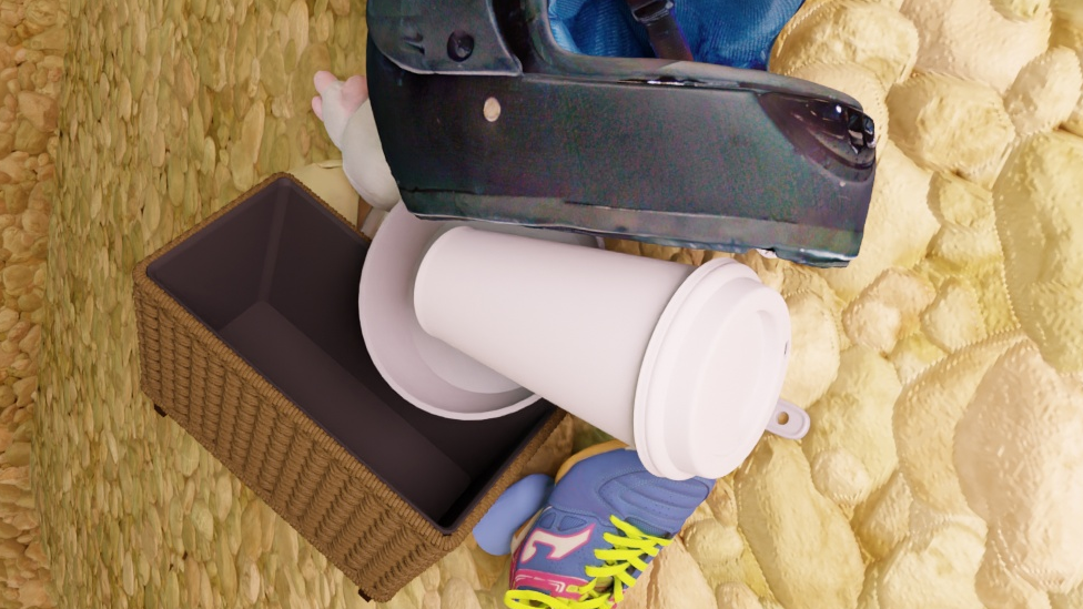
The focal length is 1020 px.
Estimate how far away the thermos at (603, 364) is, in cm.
63.8
